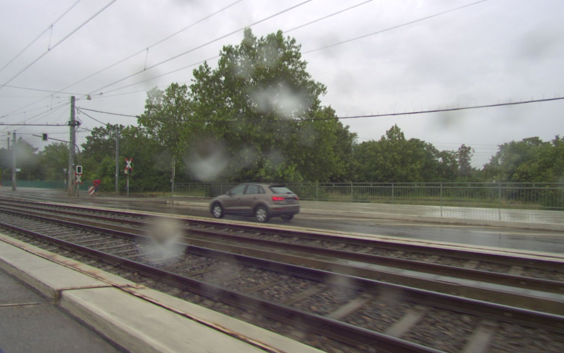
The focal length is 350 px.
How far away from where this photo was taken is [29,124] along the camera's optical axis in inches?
1361

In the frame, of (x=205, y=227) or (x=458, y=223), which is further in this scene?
(x=458, y=223)

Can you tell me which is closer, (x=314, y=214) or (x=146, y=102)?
(x=314, y=214)

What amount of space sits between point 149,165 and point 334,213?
131 ft

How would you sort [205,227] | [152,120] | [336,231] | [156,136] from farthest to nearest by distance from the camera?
[156,136] → [152,120] → [205,227] → [336,231]

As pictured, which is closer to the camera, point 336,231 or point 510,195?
point 336,231

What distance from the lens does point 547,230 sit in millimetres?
12390

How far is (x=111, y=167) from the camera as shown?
45.7 metres

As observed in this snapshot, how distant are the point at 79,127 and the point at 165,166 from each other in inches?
512

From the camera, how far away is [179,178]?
150 ft

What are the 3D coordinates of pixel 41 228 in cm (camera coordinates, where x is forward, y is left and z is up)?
(1051, 757, -159)

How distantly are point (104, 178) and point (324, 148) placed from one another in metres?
32.0

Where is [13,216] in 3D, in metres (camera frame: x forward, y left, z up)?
(14.69, 11.88, -1.71)

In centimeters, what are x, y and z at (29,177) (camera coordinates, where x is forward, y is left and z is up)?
(7147, 5412, -23)

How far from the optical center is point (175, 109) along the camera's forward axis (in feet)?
154

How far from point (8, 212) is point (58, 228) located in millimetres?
7665

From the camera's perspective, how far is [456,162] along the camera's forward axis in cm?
8138

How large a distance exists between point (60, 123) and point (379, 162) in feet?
123

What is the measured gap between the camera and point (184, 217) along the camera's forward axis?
13377 mm

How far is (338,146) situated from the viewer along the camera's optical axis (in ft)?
152

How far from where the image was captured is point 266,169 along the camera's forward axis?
24.8 m

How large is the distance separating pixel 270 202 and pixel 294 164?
1291 centimetres

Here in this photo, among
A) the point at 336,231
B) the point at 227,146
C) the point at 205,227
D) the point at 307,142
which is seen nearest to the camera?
the point at 336,231
